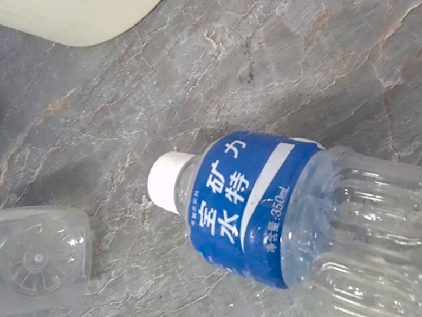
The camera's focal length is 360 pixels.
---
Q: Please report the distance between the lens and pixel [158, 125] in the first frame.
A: Looks like 27 centimetres.
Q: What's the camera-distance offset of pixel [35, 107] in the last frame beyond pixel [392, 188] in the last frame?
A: My estimate is 19 centimetres.
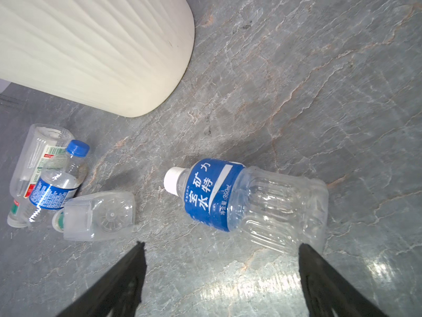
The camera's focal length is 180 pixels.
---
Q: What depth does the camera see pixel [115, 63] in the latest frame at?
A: Around 20 centimetres.
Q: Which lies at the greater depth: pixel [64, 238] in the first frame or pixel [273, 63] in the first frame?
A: Pixel [64, 238] in the first frame, it's more distant.
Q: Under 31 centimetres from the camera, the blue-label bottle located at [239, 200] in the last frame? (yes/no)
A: yes
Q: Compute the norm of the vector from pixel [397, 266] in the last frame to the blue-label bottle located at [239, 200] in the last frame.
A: Straight line: 14 centimetres.
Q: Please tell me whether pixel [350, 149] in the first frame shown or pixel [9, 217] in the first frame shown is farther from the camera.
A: Pixel [9, 217] in the first frame shown is the farther one.
